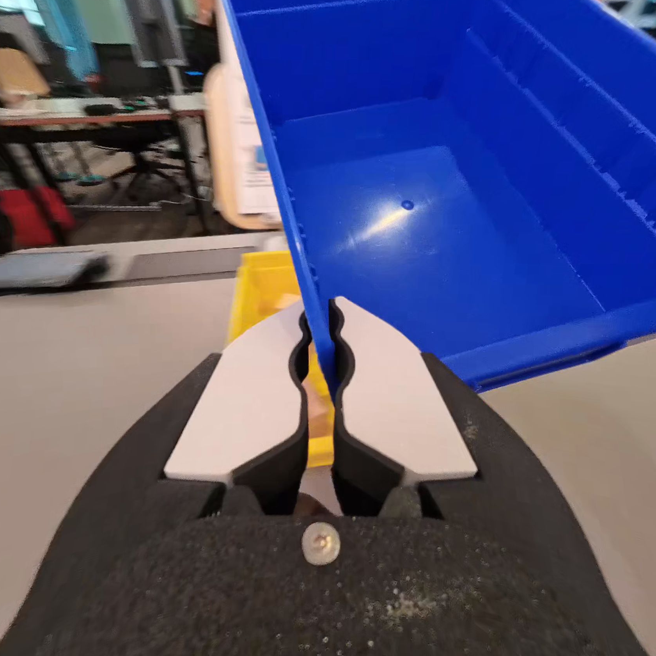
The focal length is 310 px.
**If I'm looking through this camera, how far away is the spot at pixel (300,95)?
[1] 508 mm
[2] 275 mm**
2

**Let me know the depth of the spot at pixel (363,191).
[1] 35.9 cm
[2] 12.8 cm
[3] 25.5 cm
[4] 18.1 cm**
3

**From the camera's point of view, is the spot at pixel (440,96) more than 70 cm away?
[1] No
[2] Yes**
1

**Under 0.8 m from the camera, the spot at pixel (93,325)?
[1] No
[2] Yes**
2

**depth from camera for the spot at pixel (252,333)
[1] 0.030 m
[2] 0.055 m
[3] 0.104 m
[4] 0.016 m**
3

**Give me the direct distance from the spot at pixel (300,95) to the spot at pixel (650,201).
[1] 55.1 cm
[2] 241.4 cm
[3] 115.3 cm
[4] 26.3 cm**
4

